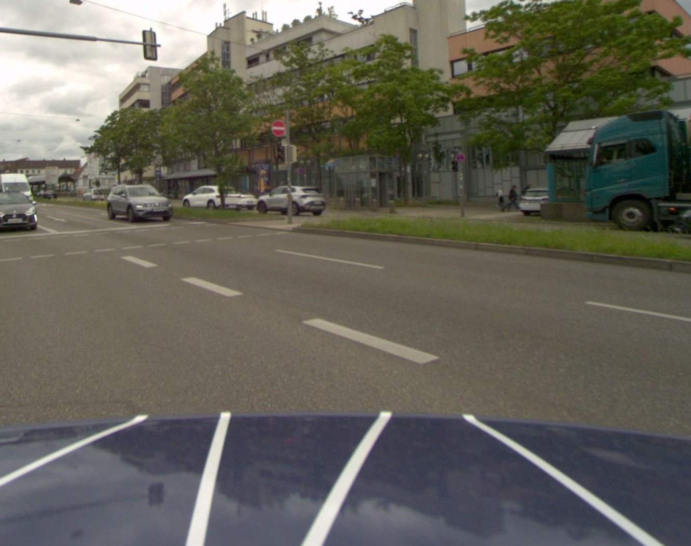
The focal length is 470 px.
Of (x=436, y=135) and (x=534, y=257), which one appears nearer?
(x=534, y=257)

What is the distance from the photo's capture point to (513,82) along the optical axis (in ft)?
113

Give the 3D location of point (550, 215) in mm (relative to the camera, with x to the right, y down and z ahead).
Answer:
(8315, -2654, 22954)

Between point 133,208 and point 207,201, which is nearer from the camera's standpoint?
point 133,208

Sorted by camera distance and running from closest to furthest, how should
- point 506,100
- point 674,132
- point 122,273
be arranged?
point 122,273 < point 674,132 < point 506,100

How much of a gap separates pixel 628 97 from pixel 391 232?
72.9 feet

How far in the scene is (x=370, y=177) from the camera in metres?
31.0

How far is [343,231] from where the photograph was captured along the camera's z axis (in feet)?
45.5

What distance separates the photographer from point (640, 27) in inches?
1157

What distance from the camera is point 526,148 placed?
34.9 m

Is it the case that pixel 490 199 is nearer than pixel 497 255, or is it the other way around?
pixel 497 255

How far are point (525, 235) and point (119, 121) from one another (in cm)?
5863

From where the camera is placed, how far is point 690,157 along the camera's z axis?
16.9m

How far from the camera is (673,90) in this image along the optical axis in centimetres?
3378

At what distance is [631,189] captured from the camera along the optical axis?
18.1 meters

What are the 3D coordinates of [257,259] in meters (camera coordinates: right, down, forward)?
(-1.93, -0.26, 10.20)

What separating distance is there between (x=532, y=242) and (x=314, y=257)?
180 inches

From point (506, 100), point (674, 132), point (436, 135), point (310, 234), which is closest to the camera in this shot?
point (310, 234)

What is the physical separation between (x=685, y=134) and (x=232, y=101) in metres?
15.8

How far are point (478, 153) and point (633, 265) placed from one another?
3369cm

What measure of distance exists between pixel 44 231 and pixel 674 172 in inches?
827

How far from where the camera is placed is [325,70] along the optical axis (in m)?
34.5

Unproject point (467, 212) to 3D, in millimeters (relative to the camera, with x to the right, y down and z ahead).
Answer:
(6636, -3667, 29836)
